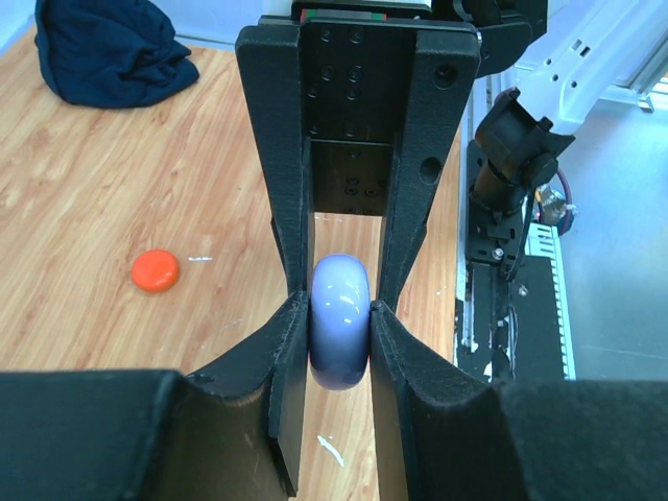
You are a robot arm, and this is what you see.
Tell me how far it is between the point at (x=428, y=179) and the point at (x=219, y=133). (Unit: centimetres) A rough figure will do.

Roughly 48 centimetres.

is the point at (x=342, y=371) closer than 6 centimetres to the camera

No.

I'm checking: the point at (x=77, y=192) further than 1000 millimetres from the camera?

No.

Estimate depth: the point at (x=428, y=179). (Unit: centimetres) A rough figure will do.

Roughly 15 centimetres.

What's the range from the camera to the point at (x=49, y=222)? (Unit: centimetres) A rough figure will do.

Roughly 48 centimetres.

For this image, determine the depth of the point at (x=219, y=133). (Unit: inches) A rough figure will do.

Roughly 22 inches.

